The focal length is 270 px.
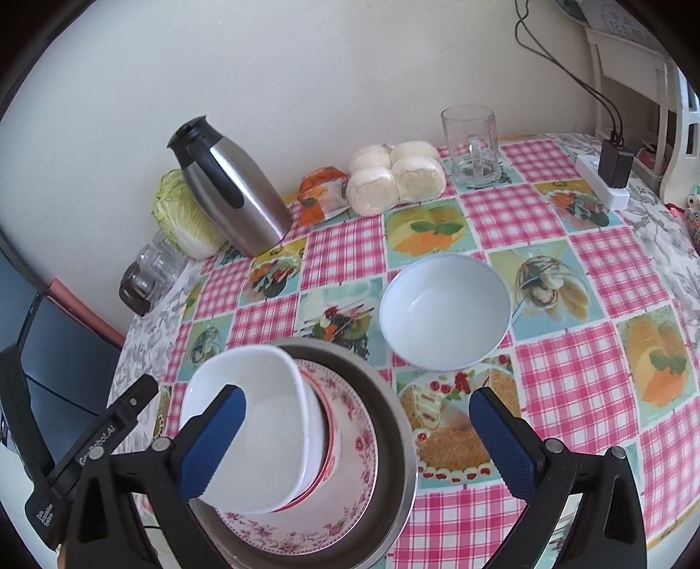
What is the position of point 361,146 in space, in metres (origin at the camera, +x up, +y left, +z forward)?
(0.341, -0.014, 0.492)

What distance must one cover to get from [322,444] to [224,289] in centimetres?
38.8

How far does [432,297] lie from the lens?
252 mm

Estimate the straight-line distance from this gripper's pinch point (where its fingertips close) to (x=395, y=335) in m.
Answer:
0.107

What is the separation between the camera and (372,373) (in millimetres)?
207

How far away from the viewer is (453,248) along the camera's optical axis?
30.7cm

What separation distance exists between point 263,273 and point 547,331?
41.0 cm

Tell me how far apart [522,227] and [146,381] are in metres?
0.423

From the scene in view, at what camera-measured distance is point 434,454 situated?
7.95 inches

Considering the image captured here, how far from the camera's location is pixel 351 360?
0.220 m

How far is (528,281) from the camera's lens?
9.77 inches

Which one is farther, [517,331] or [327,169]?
[327,169]

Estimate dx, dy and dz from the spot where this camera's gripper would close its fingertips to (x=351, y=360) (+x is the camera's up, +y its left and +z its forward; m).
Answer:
(-0.007, 0.004, 0.090)

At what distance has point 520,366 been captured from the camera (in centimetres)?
21.1

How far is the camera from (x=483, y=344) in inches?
7.93

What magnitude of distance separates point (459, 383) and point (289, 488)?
0.174 meters

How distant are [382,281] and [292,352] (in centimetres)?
14.3

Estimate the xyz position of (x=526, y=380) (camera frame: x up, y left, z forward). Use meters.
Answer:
(-0.065, -0.155, 0.202)

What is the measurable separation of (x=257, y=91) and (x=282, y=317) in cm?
45.1

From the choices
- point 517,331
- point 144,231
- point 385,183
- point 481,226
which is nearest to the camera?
point 517,331

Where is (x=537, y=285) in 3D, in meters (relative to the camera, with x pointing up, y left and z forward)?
(0.025, -0.197, 0.242)

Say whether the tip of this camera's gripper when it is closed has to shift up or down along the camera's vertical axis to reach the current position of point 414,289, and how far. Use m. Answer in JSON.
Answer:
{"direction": "up", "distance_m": 0.055}

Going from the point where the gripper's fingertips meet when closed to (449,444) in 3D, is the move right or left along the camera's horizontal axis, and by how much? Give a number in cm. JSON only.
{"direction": "right", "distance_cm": 8.1}

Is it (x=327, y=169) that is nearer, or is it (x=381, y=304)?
(x=381, y=304)

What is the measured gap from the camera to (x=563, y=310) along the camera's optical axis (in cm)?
21.5

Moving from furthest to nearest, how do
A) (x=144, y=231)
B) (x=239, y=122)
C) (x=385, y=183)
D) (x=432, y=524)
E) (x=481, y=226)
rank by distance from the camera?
(x=144, y=231), (x=239, y=122), (x=385, y=183), (x=481, y=226), (x=432, y=524)
